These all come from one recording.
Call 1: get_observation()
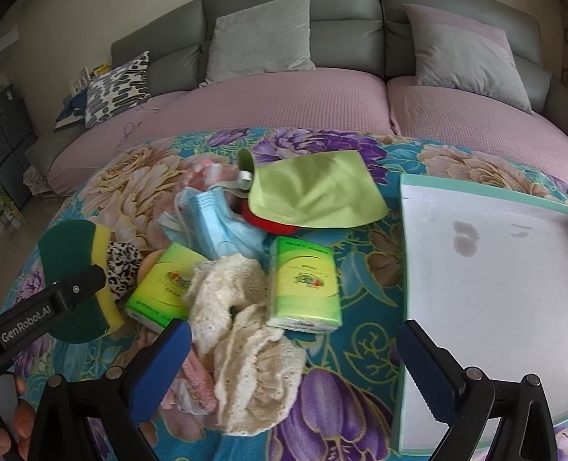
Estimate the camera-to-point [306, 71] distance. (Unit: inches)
25.6

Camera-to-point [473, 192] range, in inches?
7.8

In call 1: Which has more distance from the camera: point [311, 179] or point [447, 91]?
point [447, 91]

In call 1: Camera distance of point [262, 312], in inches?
6.0

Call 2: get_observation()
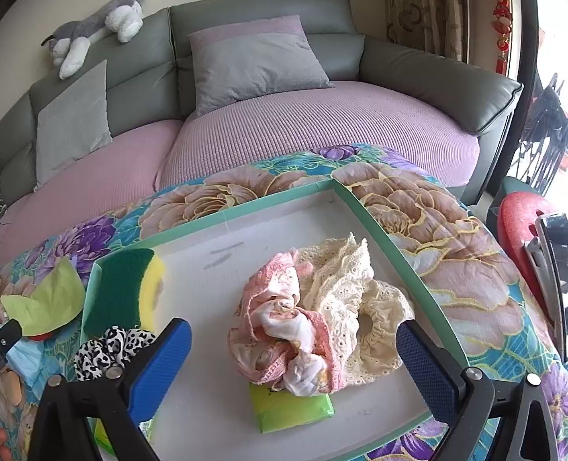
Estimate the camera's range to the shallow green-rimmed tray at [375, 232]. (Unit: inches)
8.2

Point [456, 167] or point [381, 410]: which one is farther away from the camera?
point [456, 167]

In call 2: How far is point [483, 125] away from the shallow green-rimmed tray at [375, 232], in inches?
23.4

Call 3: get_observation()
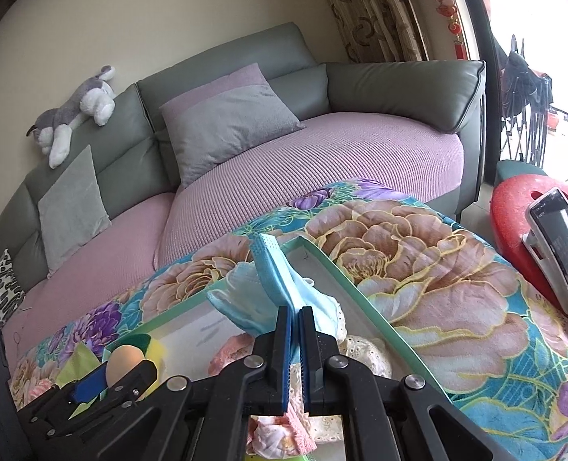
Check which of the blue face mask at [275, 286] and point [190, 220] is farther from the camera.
point [190, 220]

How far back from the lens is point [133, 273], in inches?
17.7

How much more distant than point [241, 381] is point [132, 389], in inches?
2.0

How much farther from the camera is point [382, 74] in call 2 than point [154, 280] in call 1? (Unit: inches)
23.1

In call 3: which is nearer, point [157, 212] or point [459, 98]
point [459, 98]

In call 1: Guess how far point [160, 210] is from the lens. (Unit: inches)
11.4

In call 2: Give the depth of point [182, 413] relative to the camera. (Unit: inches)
5.4

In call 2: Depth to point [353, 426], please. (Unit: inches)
4.8

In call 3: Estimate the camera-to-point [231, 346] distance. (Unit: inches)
5.5

